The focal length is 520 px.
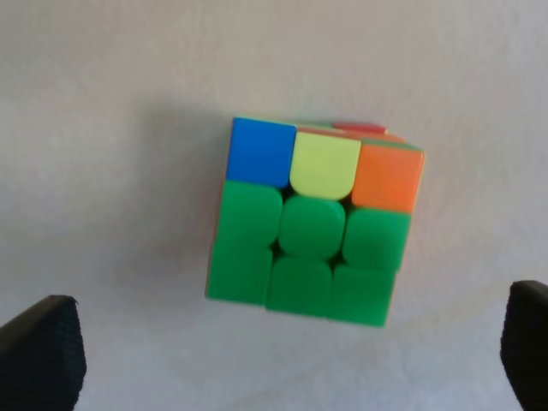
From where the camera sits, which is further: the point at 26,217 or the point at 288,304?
the point at 26,217

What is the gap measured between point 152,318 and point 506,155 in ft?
0.502

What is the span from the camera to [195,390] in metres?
0.220

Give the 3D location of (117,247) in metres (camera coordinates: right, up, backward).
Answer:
(-0.063, -0.016, -0.207)

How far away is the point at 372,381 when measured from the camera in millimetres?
220

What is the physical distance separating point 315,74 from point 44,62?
0.099 meters

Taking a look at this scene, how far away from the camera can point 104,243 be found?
207 mm

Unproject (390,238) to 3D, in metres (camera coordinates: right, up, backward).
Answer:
(0.030, -0.008, -0.138)

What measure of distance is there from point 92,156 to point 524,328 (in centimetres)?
15.7

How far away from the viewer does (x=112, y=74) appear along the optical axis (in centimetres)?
19.3

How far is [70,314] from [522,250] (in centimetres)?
17.1

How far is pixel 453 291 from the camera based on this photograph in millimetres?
212

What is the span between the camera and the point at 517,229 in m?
0.207

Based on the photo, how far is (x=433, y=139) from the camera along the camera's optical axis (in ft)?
0.654

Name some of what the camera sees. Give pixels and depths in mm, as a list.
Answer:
- cube (312, 226): 138 mm

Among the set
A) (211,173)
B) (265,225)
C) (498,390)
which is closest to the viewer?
(265,225)

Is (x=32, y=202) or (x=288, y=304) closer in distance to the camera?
(x=288, y=304)

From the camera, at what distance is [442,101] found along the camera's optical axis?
0.196m
